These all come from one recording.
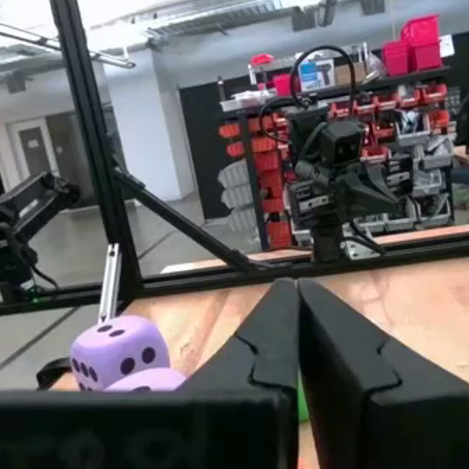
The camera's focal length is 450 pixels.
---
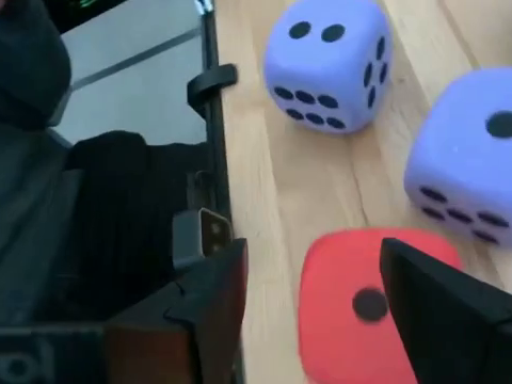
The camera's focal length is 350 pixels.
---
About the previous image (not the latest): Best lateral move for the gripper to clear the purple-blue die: right.
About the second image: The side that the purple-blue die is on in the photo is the right.
